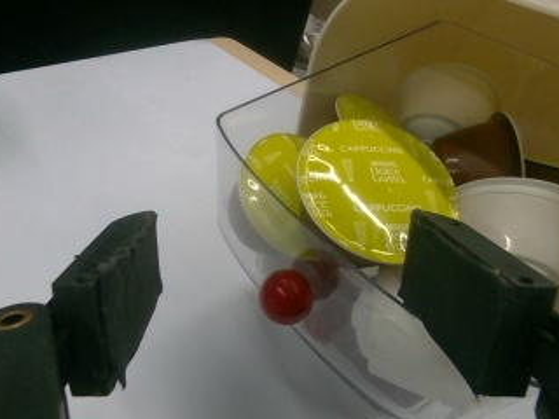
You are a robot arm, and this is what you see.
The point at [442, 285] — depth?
8.4 centimeters

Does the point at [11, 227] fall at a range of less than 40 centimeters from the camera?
Yes

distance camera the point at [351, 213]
14.8 centimeters

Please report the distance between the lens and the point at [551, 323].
7.2 centimeters

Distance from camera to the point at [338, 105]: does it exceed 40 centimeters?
No

